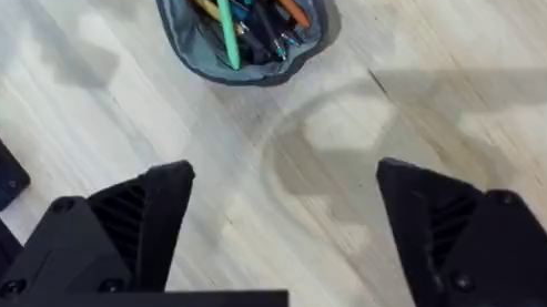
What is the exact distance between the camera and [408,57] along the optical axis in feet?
1.218

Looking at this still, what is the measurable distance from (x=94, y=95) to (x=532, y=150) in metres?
0.443

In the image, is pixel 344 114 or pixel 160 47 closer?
pixel 344 114

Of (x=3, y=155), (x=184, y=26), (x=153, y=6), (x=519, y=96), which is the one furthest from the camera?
(x=3, y=155)

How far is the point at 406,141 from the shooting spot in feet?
1.263

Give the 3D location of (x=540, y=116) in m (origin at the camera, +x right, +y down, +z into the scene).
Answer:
(0.238, -0.033, 0.356)

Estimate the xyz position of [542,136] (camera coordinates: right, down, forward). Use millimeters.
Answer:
(241, -15, 358)

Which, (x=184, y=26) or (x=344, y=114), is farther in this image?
(x=344, y=114)

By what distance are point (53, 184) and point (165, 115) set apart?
0.546 ft

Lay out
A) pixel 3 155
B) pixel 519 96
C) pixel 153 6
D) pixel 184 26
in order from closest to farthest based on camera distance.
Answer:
pixel 184 26 < pixel 519 96 < pixel 153 6 < pixel 3 155

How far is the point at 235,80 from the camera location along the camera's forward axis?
1.098ft

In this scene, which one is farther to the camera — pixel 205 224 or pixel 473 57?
pixel 205 224

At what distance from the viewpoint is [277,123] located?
41.0 centimetres

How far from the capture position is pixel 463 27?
0.357m

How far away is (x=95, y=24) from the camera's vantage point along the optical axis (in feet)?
1.425

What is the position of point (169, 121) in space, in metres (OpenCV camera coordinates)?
(-0.111, -0.035, 0.435)

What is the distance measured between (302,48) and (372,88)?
79 millimetres

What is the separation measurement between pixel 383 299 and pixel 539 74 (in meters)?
0.260

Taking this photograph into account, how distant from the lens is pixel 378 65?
1.242 feet

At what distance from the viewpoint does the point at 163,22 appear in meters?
0.322

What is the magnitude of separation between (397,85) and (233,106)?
0.163m

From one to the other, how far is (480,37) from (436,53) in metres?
0.039

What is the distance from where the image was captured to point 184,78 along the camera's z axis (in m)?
0.423
